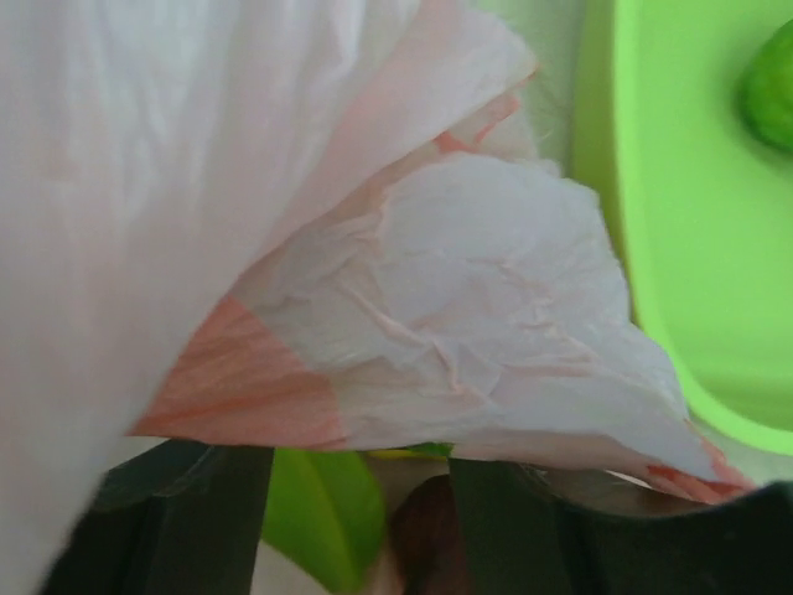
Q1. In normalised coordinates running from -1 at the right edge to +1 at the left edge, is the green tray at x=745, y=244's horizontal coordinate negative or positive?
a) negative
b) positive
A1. a

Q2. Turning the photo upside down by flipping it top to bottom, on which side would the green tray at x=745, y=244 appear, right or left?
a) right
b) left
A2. a

